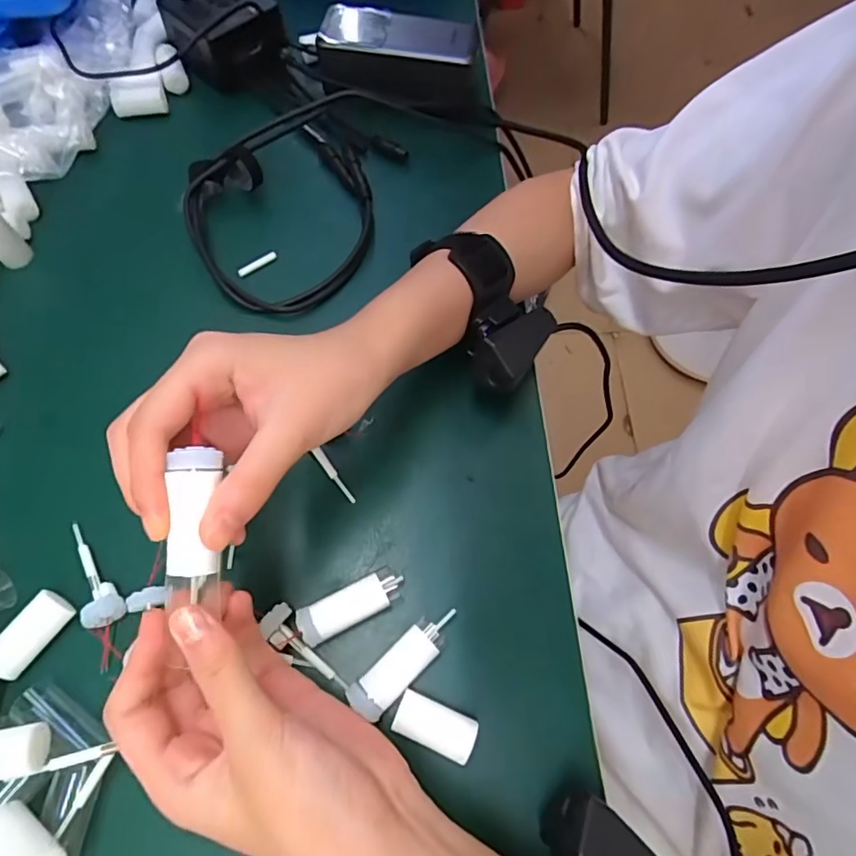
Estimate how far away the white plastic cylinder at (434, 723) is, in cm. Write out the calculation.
Opposite edges: (397, 708), (474, 745)
Actual size ≈ 4.4 cm
Size in pixels = sqrt((474 - 397)^2 + (745 - 708)^2) = 85 px
Focal length ≈ 540 px
Distance from the camera = focal length * actual size / size in pixels = 540 * 4.4 / 85 = 28.0 cm
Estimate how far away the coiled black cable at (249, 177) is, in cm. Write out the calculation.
Opposite edges: (292, 109), (292, 316)
Actual size ≈ 15.7 cm
Size in pixels = 316 - 109 = 207 px
Distance from the camera = focal length * actual size / size in pixels = 540 * 15.7 / 207 = 41.0 cm
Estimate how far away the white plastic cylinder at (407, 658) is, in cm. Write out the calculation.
Opposite edges: (455, 610), (354, 711)
Actual size ≈ 7.6 cm
Size in pixels = sqrt((455 - 354)^2 + (711 - 610)^2) = 143 px
Distance from the camera = focal length * actual size / size in pixels = 540 * 7.6 / 143 = 28.7 cm
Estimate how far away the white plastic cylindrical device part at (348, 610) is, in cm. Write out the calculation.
Opposite edges: (297, 631), (403, 579)
Actual size ≈ 6.4 cm
Size in pixels = sqrt((403 - 297)^2 + (631 - 579)^2) = 118 px
Distance from the camera = focal length * actual size / size in pixels = 540 * 6.4 / 118 = 29.3 cm
